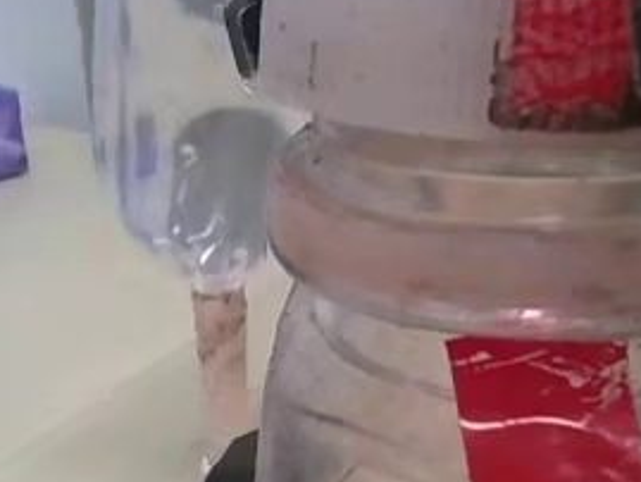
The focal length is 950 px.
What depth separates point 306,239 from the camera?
66mm

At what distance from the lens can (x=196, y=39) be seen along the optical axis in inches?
10.22

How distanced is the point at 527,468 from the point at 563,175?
19 mm

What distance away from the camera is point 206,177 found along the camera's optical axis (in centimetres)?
27.5

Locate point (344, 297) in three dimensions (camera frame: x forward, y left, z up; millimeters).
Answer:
(64, -2, -4)

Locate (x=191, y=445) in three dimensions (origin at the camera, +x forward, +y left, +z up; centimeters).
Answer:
(36.3, 4.9, -7.8)

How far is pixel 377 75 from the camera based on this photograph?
0.061 m

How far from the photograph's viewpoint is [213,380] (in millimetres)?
315

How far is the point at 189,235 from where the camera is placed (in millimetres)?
282

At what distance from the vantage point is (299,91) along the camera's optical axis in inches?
2.53

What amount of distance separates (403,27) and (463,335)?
0.020m

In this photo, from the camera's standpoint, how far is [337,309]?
2.58 inches

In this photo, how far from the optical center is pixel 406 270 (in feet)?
0.201

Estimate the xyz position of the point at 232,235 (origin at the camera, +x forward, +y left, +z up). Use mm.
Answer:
(288, 26, 1)

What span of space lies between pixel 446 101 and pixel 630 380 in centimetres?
2.2

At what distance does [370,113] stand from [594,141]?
1.4 cm
